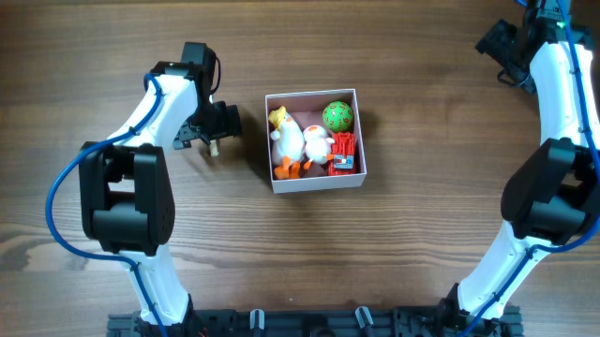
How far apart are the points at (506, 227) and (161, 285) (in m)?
0.48
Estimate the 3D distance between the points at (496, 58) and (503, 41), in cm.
3.2
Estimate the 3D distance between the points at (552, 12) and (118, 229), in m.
0.69
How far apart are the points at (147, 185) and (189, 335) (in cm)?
33.9
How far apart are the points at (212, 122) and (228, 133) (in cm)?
4.3
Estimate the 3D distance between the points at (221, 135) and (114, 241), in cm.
35.6
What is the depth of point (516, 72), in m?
0.78
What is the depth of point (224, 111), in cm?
83.6
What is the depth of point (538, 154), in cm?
50.1
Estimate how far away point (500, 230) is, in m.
0.60
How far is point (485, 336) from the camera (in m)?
0.69
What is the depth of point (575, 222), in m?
0.52
